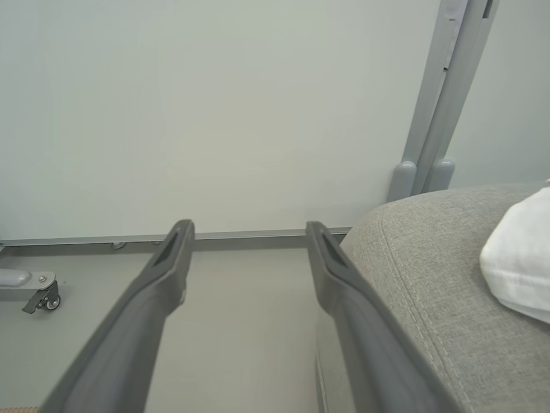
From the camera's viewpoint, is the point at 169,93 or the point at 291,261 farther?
the point at 291,261

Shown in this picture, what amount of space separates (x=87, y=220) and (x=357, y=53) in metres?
0.627

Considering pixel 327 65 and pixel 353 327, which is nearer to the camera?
pixel 353 327

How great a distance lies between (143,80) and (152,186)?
0.206 m

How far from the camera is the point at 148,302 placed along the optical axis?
0.233 ft

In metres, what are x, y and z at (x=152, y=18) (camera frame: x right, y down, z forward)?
(-0.177, -0.273, 0.380)

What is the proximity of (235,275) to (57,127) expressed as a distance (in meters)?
0.464

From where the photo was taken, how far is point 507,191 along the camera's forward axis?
0.276 meters

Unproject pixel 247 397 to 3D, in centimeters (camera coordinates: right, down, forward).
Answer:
(-4.4, 30.2, 43.7)

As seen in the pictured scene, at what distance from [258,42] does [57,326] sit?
2.170 feet

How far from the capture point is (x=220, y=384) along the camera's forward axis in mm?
450

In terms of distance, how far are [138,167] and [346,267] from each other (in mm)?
526

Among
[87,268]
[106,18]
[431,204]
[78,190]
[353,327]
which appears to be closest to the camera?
[353,327]

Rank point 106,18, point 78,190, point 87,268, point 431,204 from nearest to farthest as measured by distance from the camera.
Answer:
point 431,204
point 106,18
point 78,190
point 87,268

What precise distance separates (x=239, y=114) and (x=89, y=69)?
10.00 inches

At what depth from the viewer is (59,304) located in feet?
1.841

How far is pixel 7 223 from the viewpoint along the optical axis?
0.579 m

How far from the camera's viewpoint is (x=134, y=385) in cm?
5.8

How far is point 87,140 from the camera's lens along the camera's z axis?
478 mm

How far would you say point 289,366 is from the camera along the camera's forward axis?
0.476 m

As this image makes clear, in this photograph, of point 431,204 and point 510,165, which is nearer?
point 431,204

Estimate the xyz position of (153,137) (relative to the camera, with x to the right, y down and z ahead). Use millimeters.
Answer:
(-220, -125, 487)

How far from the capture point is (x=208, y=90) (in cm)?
44.7
